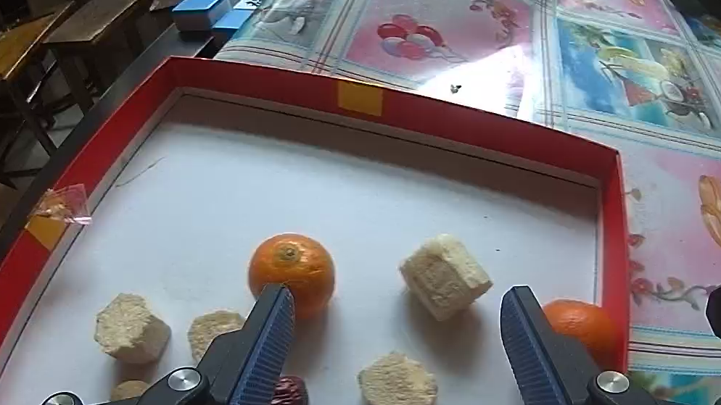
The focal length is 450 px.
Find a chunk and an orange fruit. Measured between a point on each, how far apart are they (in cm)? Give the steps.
Chunk: pixel (439, 273), depth ≈ 15.9 cm
Orange fruit: pixel (294, 260), depth ≈ 15.4 cm
Difference in the image plane ≈ 5.2 cm
Depth difference = 15.9 - 15.4 = 0.5 cm
Total distance = √(difference in the image plane² + depth difference²) = √(5.2² + 0.5²) = 5.2 cm
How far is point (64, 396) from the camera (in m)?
0.063
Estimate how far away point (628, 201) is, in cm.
22.0
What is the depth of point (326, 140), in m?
0.233
